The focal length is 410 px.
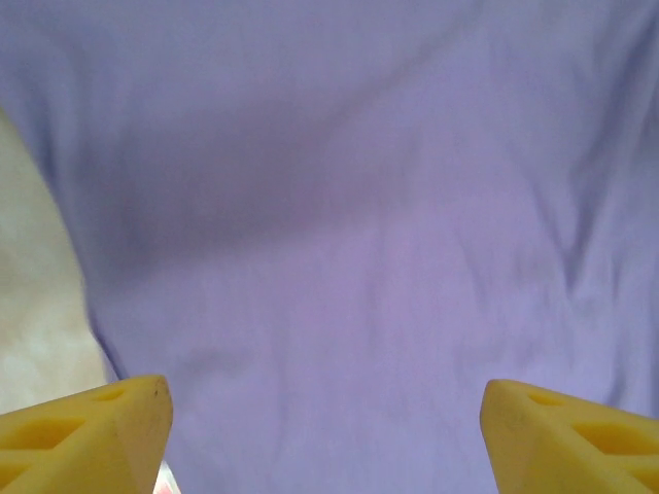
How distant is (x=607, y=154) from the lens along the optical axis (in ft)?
0.91

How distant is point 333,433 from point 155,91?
0.789 feet

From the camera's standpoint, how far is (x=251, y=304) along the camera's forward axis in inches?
9.56

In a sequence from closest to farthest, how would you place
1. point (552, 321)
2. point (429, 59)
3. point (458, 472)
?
point (458, 472)
point (552, 321)
point (429, 59)

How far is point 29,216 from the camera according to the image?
24.2cm

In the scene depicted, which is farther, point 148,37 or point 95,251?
point 148,37

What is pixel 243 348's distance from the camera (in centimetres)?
23.8

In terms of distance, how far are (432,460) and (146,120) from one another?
0.27 m

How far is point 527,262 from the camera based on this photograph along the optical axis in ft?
0.85

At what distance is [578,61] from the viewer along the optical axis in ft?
0.94

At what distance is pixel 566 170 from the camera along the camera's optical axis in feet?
0.89

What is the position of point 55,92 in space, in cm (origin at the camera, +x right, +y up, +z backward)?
(-17.1, 10.2, -25.7)

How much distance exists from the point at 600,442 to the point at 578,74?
0.30m

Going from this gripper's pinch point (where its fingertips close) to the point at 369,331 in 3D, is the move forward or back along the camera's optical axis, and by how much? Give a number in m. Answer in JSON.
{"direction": "forward", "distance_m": 0.151}

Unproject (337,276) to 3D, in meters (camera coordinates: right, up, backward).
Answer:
(0.009, -0.016, -0.249)

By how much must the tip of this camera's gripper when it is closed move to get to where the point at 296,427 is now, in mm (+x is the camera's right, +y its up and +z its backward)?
(-16, -68, -138)

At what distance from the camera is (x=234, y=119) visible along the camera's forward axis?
0.26 metres

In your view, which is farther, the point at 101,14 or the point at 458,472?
the point at 101,14

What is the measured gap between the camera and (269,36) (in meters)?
0.27

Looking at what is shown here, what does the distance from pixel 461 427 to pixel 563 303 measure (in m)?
0.10

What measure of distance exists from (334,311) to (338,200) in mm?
70

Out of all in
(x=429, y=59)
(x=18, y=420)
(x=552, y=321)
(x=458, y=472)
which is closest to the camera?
(x=18, y=420)

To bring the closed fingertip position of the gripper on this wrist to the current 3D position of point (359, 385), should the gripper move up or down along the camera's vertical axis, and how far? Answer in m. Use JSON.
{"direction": "down", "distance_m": 0.045}

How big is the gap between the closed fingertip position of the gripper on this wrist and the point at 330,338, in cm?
15.0

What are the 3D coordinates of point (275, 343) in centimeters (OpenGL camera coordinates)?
(-2.8, -5.5, -24.0)

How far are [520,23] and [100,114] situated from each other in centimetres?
29.7

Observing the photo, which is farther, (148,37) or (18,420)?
(148,37)
